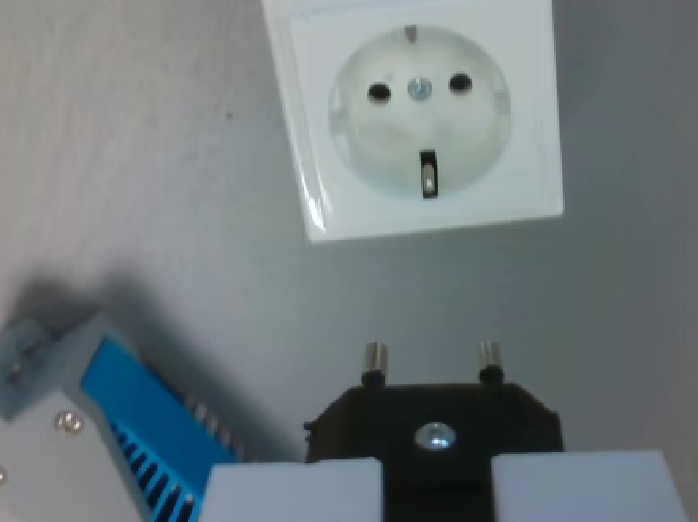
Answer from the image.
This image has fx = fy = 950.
Measured from the camera, pixel [469, 219] is 21 centimeters away.
The camera is separated from pixel [73, 29] by 25 centimeters.
From the look of it, pixel [19, 70] is 25 centimeters from the camera.
Straight-line distance, pixel [125, 38] to pixel [179, 128]: 3 centimeters.
The segment joining pixel [567, 320] and pixel [19, 70] has a length of 17 centimeters.
